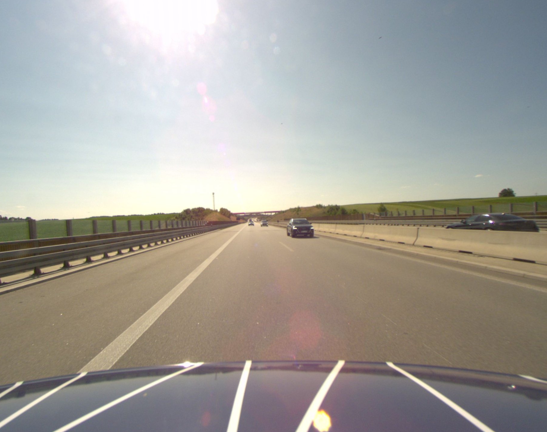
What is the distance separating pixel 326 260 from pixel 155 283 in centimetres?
690

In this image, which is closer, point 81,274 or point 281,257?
point 81,274

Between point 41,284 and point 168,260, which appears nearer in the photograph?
point 41,284

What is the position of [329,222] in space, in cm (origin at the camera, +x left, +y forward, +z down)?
(-1444, 7507, 181)

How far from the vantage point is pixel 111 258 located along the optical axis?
11976 millimetres

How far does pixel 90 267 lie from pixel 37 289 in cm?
303

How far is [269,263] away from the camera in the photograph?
10.9 m

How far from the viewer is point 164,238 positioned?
63.5 feet

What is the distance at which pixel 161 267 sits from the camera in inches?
389

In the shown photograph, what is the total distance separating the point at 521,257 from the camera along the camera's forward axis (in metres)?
8.27

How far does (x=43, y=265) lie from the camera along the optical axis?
302 inches

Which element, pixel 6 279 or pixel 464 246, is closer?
pixel 6 279

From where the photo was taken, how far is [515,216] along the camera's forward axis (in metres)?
25.2

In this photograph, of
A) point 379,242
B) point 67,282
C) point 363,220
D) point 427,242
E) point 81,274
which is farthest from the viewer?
point 363,220

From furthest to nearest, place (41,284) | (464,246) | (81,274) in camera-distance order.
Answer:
(464,246) > (81,274) > (41,284)

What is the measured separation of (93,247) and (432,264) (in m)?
12.9

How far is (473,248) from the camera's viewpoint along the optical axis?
994 cm

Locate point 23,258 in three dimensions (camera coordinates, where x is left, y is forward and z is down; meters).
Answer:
(7.19, 7.20, 1.21)

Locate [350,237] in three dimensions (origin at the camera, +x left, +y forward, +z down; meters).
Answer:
(-5.58, 21.13, 1.64)

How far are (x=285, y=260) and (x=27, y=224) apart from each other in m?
9.70

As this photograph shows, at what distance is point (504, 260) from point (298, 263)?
6.20 meters

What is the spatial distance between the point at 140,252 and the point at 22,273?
7.59 m

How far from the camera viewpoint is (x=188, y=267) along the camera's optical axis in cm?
987
